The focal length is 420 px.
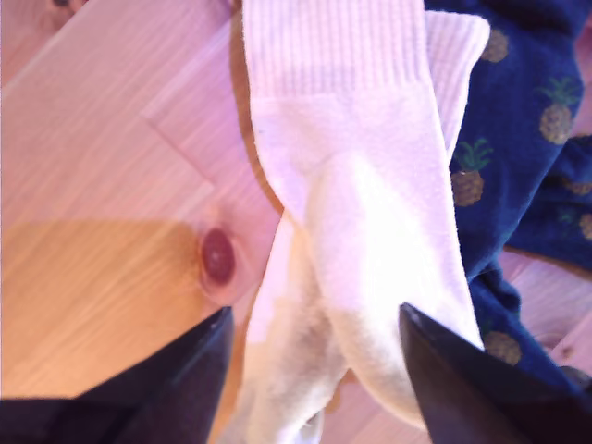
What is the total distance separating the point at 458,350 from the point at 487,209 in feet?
0.28

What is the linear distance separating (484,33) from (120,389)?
16.5cm

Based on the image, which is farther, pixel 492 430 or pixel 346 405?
pixel 346 405

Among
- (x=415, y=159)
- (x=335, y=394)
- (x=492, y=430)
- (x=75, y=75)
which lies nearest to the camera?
(x=492, y=430)

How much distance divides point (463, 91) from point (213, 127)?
10.7 centimetres

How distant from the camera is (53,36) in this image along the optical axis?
0.18 metres

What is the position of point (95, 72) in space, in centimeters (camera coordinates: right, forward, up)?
(-9.1, 18.5, 6.8)

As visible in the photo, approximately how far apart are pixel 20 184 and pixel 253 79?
0.11m

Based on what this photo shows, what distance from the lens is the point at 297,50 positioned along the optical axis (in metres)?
0.17

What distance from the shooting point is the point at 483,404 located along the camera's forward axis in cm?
8.3

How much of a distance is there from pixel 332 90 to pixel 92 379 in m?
0.17

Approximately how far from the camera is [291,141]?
0.590 ft

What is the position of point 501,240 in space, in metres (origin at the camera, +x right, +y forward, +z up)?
(0.080, 0.169, -0.005)

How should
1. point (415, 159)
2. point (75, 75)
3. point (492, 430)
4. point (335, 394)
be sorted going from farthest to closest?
point (335, 394)
point (75, 75)
point (415, 159)
point (492, 430)

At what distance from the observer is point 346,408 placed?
214 millimetres

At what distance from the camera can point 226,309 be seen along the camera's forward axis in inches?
5.08

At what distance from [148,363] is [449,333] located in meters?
0.07

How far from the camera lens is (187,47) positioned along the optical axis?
187 millimetres

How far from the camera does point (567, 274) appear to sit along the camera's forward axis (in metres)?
0.22

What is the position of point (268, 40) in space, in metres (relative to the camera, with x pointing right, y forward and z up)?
(-0.014, 0.175, 0.078)

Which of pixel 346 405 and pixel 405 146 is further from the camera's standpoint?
pixel 346 405

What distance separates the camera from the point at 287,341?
0.622ft

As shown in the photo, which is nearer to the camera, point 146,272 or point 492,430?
point 492,430
